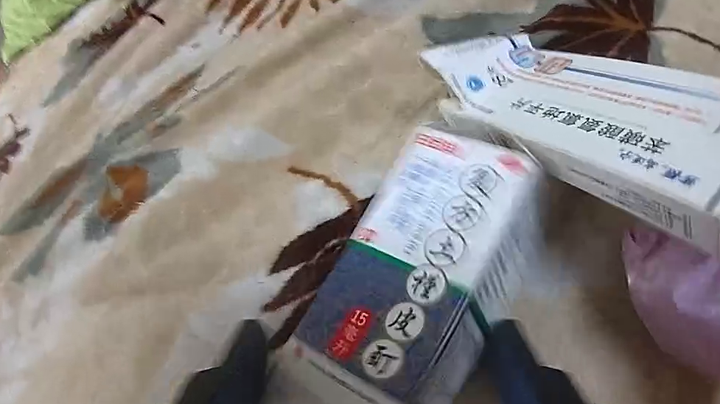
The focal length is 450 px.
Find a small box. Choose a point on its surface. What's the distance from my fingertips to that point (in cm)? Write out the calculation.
Where the fingertips would meet: at (379, 329), depth ≈ 13.1 cm
Small box: at (432, 264), depth ≈ 11.0 cm
Ahead = object depth − fingertip depth = 11.0 − 13.1 = -2.1 cm
Right of the fingertips ≈ 1.3 cm
Down from the fingertips ≈ -2.2 cm
Distance = √(ahead² + right² + down²) = √((-2.1)² + 1.3² + (-2.2)²) = 3.3 cm
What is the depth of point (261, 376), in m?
0.112
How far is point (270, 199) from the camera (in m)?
0.169
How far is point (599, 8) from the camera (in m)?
0.192
